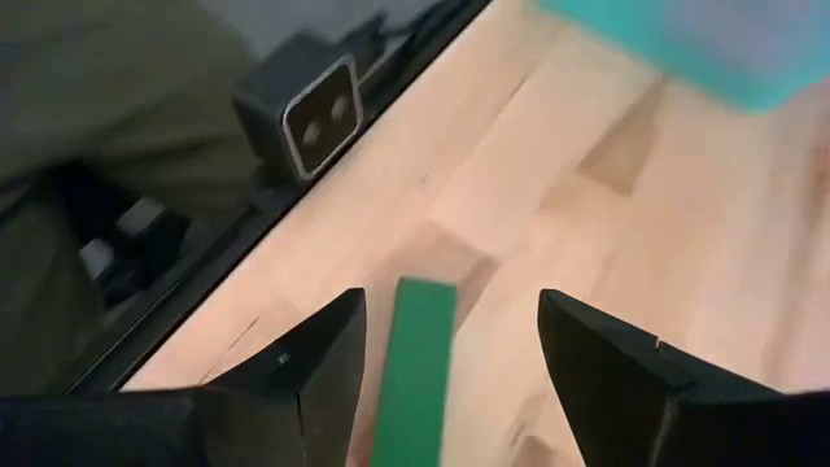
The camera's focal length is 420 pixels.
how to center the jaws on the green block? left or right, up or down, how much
left by 14 mm and down by 51 mm

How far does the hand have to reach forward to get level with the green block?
about 27 mm

